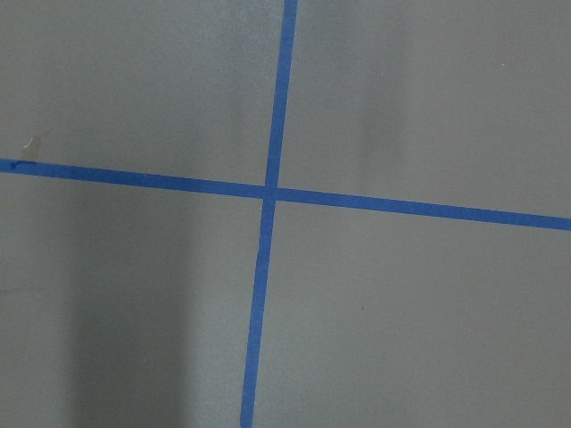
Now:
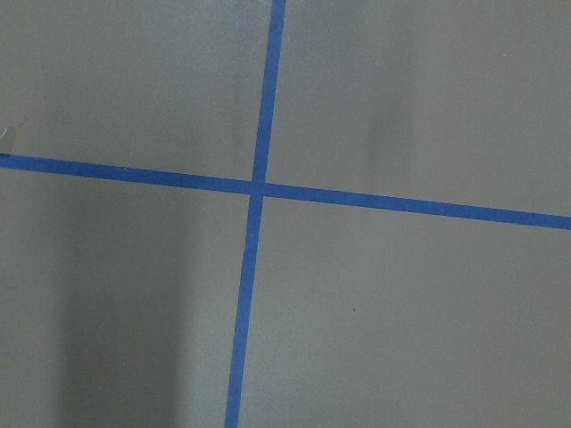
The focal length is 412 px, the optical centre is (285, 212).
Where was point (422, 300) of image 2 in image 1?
[427, 298]
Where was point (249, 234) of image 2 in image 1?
[262, 236]
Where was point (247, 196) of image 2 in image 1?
[260, 200]
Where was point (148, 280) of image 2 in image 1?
[167, 281]
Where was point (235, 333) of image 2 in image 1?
[250, 331]
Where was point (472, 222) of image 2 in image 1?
[474, 223]
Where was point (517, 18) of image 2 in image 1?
[515, 29]
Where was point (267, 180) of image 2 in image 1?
[279, 185]
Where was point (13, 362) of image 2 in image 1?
[39, 360]
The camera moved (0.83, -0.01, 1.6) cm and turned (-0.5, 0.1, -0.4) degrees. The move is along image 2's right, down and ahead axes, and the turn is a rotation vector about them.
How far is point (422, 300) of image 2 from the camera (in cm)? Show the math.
In image 1: (427, 298)
Lens distortion: small
Corrected for the turn = (427, 298) rotated by (0.5, -0.1, 0.4) degrees = (425, 295)
Disparity in y = 295 - 300 = -5 px, too small to triangulate
Estimated depth ≈ 32.3 cm
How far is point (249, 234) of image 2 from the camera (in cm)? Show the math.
In image 1: (262, 236)
Lens distortion: small
Corrected for the turn = (262, 236) rotated by (0.5, -0.1, 0.4) degrees = (261, 232)
Disparity in x = 261 - 249 = 12 px
Pixels from centre = 261 - 285 = -24 px
Depth = (focal length * move right - pixels from centre * move ahead) / disparity = (412 * 0.83 - (-24) * 1.6) / 12 = (341.96 - (-38.4)) / 12 = 380.36 / 12 = 31.7 cm
